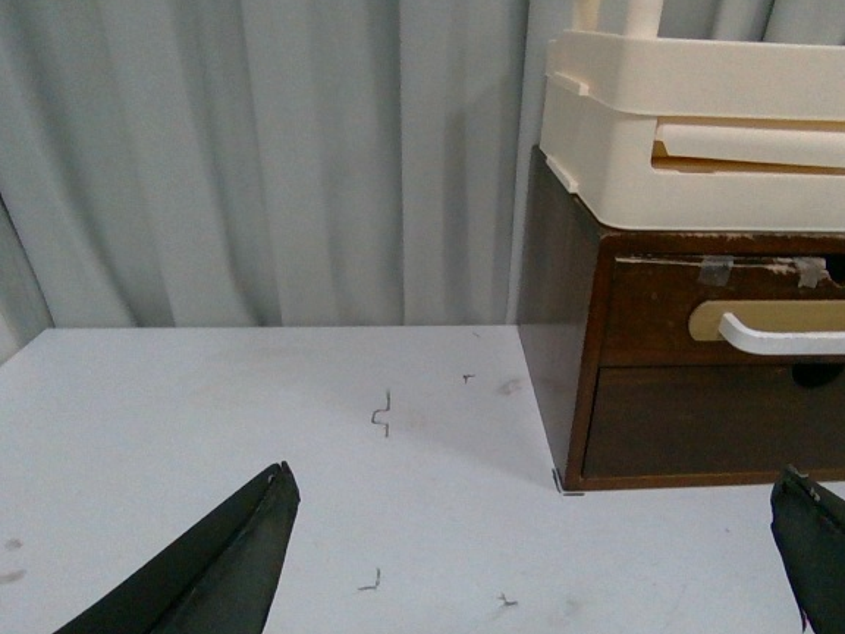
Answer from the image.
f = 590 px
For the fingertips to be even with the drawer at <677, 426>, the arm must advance 26.8 centimeters.
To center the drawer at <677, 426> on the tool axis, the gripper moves 14.6 centimeters to the right and 19.7 centimeters down.
